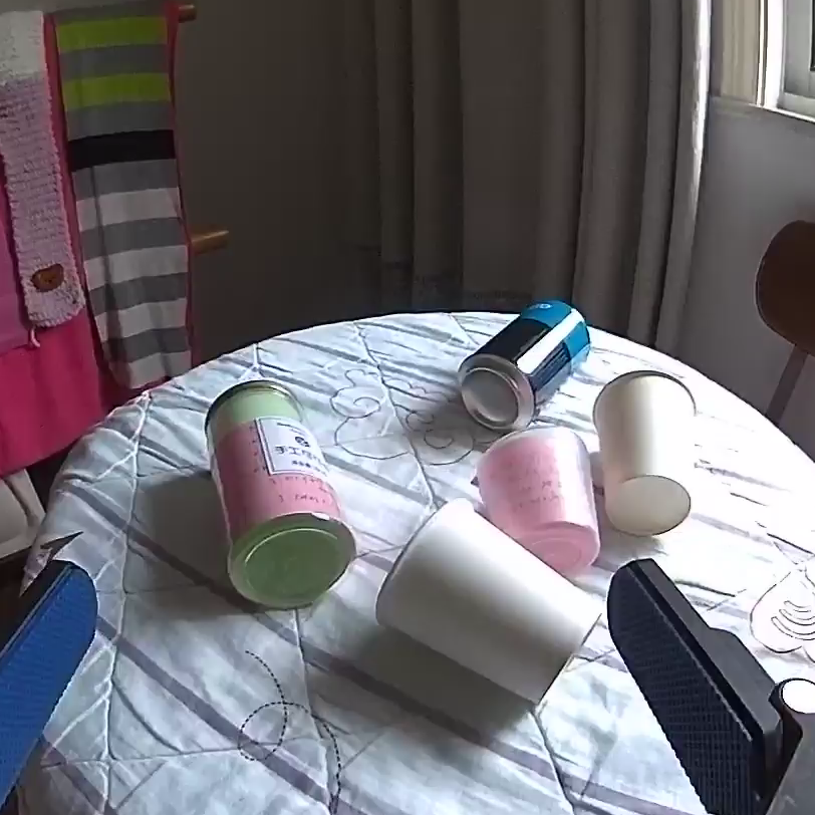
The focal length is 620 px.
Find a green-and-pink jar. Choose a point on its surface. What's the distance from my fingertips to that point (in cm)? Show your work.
Where the fingertips would meet: at (345, 548), depth ≈ 13.1 cm
Green-and-pink jar: at (291, 543), depth ≈ 29.3 cm
Forward = object depth - fingertip depth = 29.3 - 13.1 = 16.2 cm
Right of the fingertips ≈ -2.6 cm
Down from the fingertips ≈ 4.1 cm
Straight-line distance = √(forward² + right² + down²) = √(16.2² + (-2.6)² + 4.1²) = 16.9 cm
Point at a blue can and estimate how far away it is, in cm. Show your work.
Pixel: (525, 362)
Edge pixels: (495, 334), (553, 391)
Size in the image = √((553 - 495)² + (391 - 334)²) = 81 px
True size ≈ 5.9 cm
Depth = focal length × true size / size in the image = 620 × 5.9 / 81 = 45.2 cm
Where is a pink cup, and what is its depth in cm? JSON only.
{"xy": [537, 489], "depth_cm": 30.9}
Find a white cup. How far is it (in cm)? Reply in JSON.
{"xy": [642, 412], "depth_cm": 34.8}
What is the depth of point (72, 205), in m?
0.98
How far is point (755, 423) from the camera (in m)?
0.43
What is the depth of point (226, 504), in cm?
31.7
